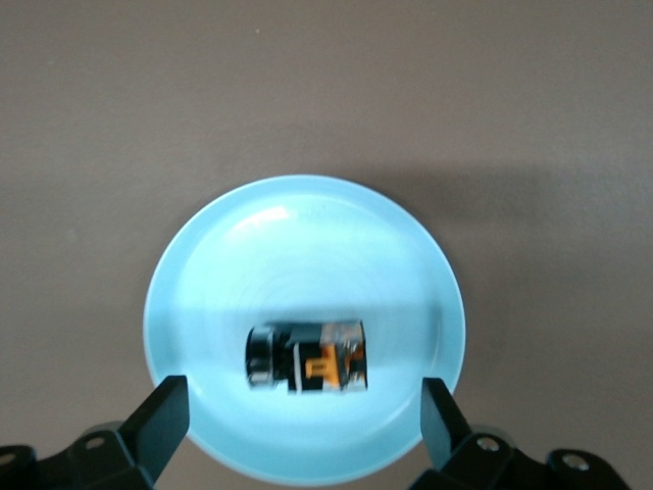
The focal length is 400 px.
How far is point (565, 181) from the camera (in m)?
0.229
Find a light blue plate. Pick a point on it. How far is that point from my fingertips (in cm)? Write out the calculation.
Where the fingertips would meet: at (304, 398), depth ≈ 16.4 cm
Light blue plate: at (293, 247), depth ≈ 23.1 cm
Forward = object depth − fingertip depth = 23.1 − 16.4 = 6.7 cm
Right of the fingertips ≈ -1.1 cm
Down from the fingertips ≈ -6.3 cm
Straight-line distance = √(forward² + right² + down²) = √(6.7² + (-1.1)² + (-6.3)²) = 9.3 cm
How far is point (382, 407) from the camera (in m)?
0.243
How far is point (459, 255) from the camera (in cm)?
23.7
